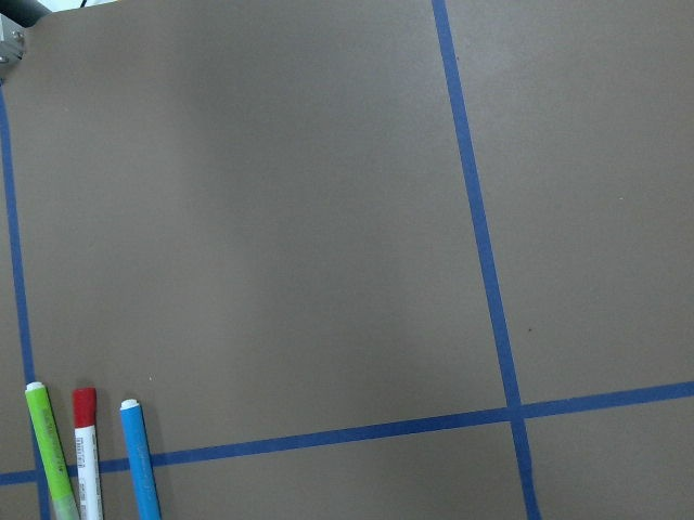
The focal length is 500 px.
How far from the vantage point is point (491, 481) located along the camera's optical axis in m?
0.36

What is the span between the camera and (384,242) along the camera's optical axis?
0.39 metres

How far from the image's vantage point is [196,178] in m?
0.42

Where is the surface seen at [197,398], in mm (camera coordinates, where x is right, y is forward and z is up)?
(-121, 404, -113)

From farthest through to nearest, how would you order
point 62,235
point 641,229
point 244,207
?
point 62,235
point 244,207
point 641,229

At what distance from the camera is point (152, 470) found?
40.5 cm

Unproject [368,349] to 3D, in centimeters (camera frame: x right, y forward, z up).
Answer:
(1.6, 38.4, -7.0)

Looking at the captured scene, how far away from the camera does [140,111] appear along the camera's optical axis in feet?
1.42

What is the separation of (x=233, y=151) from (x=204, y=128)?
3.4cm

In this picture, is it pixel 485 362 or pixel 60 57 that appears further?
pixel 60 57

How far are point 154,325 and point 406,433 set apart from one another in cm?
22.1

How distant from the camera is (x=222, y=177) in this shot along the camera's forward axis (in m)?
0.41

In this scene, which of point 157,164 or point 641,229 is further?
point 157,164

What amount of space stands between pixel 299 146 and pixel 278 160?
21mm

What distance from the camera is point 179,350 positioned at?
410 mm

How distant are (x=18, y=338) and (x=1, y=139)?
18.2 cm

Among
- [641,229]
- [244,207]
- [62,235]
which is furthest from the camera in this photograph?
[62,235]

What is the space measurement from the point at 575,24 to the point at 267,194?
27.0cm

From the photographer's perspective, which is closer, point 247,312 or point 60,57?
point 247,312

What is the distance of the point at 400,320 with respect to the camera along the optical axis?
1.252ft

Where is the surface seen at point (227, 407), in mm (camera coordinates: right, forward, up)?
(-96, 399, -119)

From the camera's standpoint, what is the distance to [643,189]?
1.181ft

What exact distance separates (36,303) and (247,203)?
0.21 meters
